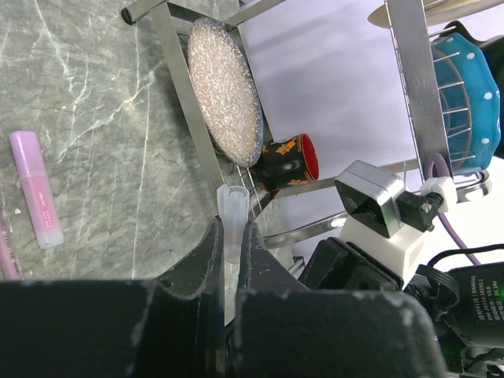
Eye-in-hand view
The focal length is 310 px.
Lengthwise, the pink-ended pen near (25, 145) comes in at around 11.7 cm.
